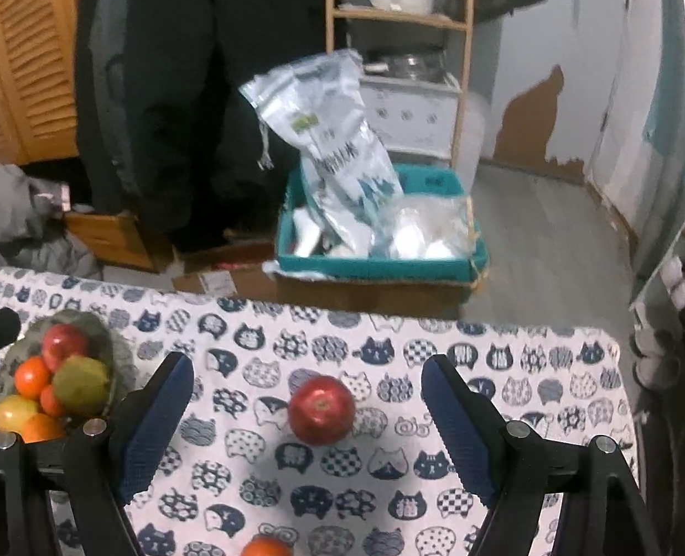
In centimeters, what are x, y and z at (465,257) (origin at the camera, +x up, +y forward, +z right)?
(3.3, 53.3, 20.1)

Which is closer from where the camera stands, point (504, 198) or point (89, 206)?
point (89, 206)

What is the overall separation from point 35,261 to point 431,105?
3.676ft

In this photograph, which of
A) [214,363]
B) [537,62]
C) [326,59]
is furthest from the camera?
[537,62]

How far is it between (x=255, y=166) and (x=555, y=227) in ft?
4.002

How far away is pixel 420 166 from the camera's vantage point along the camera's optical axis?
28.43 inches

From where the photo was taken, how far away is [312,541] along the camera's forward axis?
0.835ft

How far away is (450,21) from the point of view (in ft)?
1.720

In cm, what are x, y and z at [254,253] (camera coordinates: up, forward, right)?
(6.2, 84.4, -22.1)

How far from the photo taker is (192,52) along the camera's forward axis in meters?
0.426

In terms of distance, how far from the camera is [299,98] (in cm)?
47.1

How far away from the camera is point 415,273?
1.776ft

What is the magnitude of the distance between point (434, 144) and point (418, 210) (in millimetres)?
243

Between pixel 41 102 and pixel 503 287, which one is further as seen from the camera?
pixel 503 287

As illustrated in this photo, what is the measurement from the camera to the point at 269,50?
484 millimetres

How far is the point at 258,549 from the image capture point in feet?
0.709

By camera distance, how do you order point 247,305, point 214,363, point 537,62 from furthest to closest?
1. point 537,62
2. point 247,305
3. point 214,363

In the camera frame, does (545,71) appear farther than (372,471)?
Yes

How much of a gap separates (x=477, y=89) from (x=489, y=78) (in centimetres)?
5.5

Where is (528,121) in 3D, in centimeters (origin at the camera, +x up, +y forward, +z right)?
(72.8, 132.6, 90.5)

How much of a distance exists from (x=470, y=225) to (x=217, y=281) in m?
0.562

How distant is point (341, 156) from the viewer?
565 millimetres

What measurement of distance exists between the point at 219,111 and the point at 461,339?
55.1 centimetres
